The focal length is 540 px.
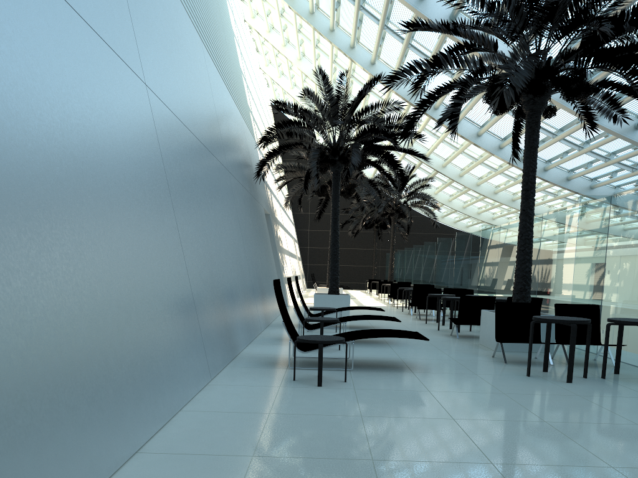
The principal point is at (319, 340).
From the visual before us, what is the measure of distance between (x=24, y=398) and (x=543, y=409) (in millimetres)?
4529

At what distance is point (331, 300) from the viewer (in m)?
14.9

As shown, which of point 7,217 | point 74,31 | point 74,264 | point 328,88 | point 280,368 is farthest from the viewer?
point 328,88

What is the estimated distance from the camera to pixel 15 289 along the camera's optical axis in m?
2.66

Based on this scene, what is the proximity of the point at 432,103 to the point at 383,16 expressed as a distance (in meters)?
8.51

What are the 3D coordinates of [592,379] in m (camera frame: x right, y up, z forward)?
(3.48, -0.51, 6.92)

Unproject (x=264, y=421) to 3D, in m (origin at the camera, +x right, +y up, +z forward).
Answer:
(-0.46, -0.69, 4.59)

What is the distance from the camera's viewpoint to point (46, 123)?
3328mm

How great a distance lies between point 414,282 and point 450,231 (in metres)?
15.1

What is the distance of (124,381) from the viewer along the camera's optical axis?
3.76 metres

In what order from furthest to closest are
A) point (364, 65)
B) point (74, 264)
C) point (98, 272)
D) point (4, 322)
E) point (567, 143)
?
point (364, 65) > point (567, 143) > point (98, 272) > point (74, 264) > point (4, 322)

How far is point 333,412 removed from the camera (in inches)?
195

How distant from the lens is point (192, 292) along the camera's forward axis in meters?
6.12

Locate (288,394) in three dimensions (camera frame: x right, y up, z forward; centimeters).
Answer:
(-31, -56, 564)

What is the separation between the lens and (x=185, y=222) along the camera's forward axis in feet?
21.1

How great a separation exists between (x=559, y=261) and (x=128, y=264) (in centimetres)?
914

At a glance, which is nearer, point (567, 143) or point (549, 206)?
point (567, 143)

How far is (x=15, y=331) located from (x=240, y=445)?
180 cm

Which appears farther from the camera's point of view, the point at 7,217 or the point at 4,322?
the point at 7,217

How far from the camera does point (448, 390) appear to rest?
604 centimetres

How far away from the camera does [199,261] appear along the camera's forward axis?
676cm

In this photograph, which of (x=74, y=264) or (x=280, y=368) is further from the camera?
(x=280, y=368)

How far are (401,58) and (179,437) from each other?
17871 millimetres
